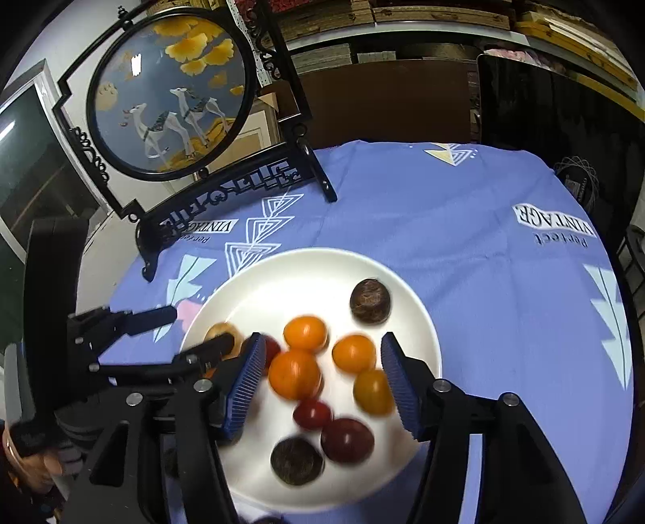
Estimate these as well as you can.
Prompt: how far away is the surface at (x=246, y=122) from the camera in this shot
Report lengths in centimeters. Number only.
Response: 96.9

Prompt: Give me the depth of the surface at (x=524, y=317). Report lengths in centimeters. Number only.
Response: 18.2

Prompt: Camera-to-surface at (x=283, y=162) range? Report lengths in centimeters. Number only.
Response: 39.0

